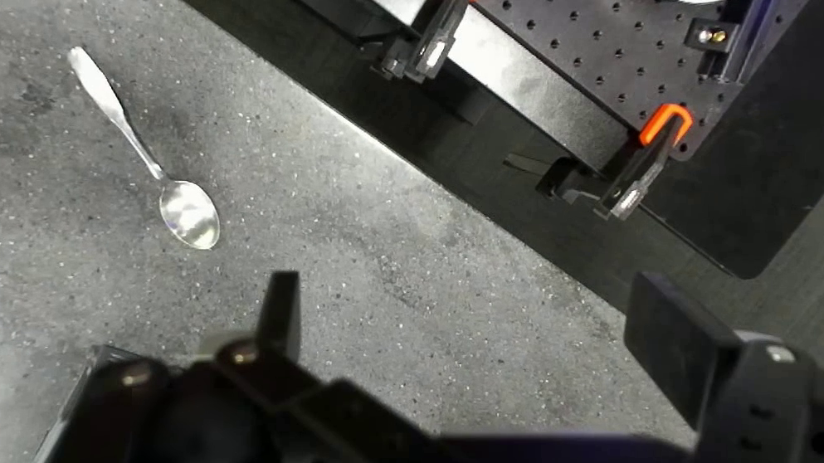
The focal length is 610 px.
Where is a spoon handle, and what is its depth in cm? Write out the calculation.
Pixel: (90, 75)
Edge pixels: (72, 49), (159, 179)
Size in pixels = √((159 − 72)² + (179 − 49)²) = 156 px
True size ≈ 10.8 cm
Depth = focal length × true size / size in pixels = 610 × 10.8 / 156 = 42.2 cm
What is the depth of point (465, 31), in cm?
47.5
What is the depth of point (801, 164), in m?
0.573
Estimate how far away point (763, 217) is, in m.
0.582
